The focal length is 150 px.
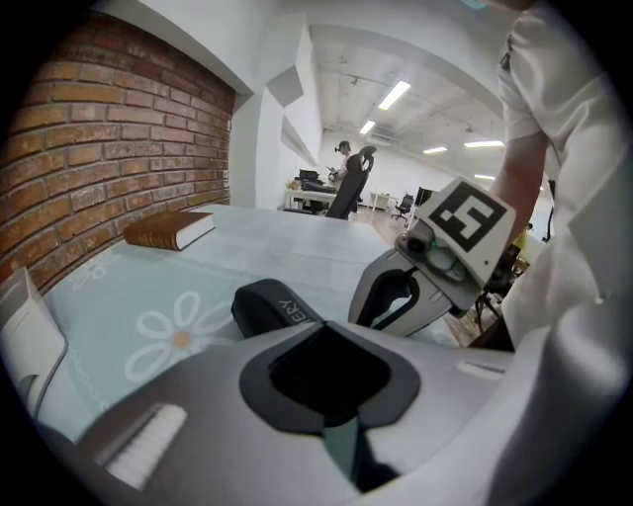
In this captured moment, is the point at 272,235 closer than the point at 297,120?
Yes

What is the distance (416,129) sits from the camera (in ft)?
11.242

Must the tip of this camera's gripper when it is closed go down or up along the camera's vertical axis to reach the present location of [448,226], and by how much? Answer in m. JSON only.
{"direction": "up", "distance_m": 0.076}

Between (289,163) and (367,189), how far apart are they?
13.417 ft

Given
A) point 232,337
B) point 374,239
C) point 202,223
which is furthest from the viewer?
point 374,239

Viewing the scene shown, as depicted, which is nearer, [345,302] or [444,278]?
[444,278]

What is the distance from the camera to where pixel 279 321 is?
4.60 inches

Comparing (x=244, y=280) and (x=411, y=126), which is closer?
(x=244, y=280)

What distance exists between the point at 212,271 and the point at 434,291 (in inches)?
12.82

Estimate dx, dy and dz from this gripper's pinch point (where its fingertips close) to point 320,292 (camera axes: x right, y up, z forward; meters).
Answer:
(-0.006, -0.011, 0.126)

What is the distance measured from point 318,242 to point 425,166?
6764mm

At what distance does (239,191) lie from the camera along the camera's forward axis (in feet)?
2.944

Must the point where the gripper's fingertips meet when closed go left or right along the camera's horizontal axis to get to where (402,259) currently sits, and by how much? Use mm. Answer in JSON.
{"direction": "right", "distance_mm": 87}

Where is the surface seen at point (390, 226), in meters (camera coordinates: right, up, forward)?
(1.995, 0.716, 3.960)

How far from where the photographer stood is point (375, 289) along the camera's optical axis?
0.528 feet

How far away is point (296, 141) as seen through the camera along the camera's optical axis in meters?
2.197

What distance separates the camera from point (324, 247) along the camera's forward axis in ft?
1.275

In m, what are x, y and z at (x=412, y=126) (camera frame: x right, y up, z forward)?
(2.856, 3.874, 3.301)

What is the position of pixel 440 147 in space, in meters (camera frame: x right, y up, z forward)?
(4.144, 3.587, 3.637)

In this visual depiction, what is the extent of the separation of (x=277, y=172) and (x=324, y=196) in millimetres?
643

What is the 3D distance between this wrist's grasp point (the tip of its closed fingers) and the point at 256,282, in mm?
95

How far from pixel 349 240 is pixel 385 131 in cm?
622.2

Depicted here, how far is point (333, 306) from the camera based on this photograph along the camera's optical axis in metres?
0.211

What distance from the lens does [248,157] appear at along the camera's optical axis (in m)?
0.797

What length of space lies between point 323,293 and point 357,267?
0.120 m

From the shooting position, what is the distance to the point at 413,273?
14.1cm

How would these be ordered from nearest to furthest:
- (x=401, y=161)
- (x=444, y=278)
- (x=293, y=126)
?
(x=444, y=278)
(x=293, y=126)
(x=401, y=161)
